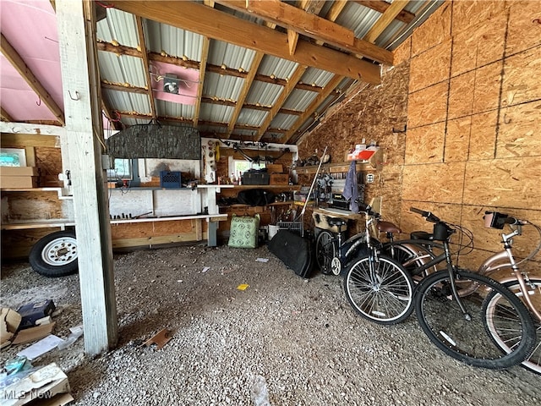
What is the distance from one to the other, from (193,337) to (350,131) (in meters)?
3.85

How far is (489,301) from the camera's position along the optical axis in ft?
5.76

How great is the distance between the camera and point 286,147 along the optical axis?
540 centimetres

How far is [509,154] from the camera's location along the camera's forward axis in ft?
7.08

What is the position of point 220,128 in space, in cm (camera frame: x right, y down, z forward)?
(-108, -161, 464)

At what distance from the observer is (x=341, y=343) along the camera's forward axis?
193 cm

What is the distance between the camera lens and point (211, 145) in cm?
468

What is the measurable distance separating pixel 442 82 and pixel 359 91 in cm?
125

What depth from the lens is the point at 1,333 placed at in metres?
1.85

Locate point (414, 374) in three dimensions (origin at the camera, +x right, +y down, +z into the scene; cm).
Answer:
(109, 129, 163)

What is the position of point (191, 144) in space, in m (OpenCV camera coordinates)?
(-1.60, -1.19, 4.37)

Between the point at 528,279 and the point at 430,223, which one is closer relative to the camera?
the point at 528,279

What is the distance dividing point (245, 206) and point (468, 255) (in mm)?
4073

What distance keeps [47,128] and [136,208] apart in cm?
187

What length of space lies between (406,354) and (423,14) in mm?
3791

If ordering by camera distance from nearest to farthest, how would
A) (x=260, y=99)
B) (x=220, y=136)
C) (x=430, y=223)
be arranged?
1. (x=430, y=223)
2. (x=260, y=99)
3. (x=220, y=136)

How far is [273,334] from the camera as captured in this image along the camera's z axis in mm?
2029

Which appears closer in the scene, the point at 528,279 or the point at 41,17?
the point at 528,279

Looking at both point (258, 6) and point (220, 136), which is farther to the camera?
point (220, 136)

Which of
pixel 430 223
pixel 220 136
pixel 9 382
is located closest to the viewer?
pixel 9 382

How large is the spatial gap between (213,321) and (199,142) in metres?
3.40

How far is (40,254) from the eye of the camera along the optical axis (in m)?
3.29

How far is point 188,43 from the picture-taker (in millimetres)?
2660
